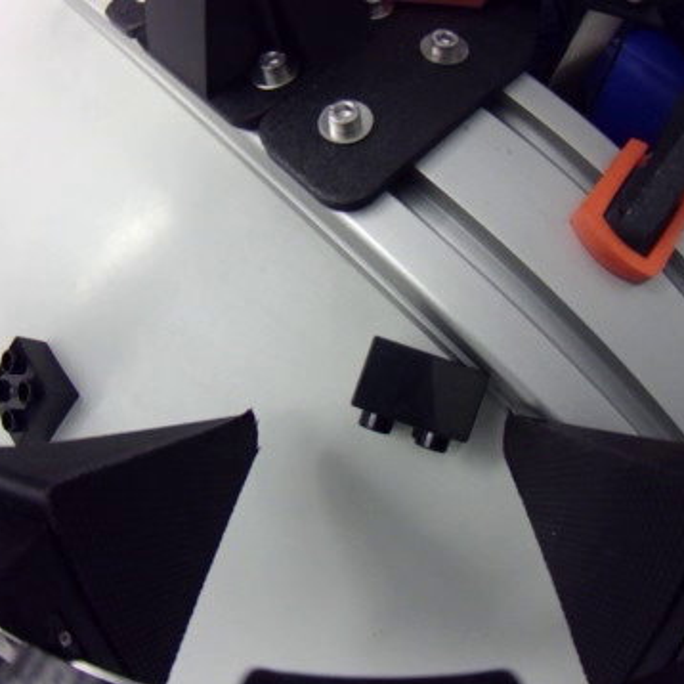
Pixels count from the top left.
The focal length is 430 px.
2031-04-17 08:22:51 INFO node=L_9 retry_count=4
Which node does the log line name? The log line names node L_9.
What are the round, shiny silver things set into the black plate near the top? They are metal screws with washers.
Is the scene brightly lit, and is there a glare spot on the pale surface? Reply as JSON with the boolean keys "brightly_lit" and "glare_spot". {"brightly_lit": true, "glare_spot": true}
Can I get the width of the black brick at (421, 398) in mm? 19 mm
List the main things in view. Gripper fingers, toy bricks, metal rail, black plate, screws, orange clip, blue object
